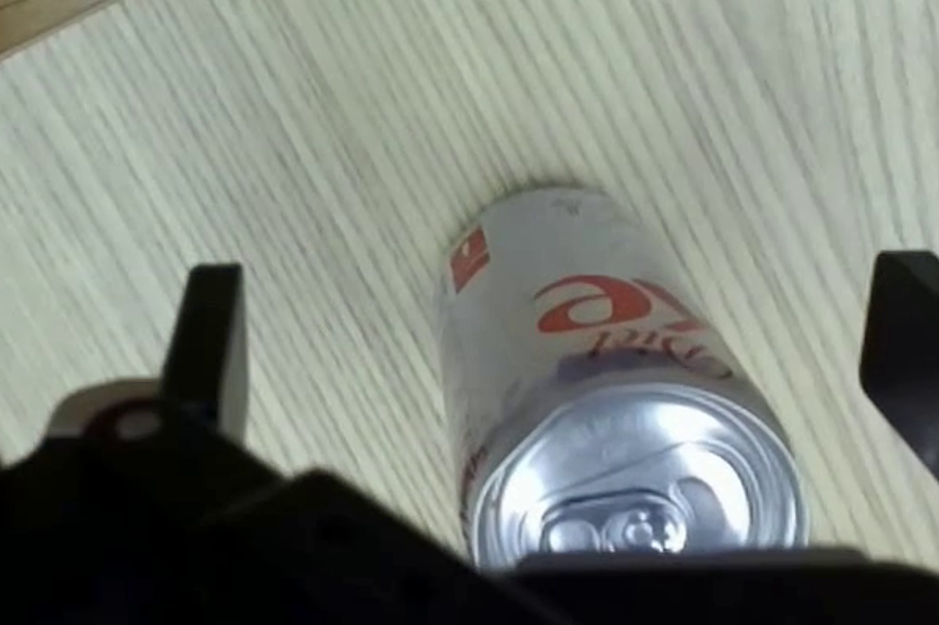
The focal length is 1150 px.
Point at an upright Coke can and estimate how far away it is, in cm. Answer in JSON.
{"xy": [606, 384], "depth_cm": 18.1}
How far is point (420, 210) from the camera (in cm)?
28.1
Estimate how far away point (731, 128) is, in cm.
27.3
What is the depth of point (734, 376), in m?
0.189
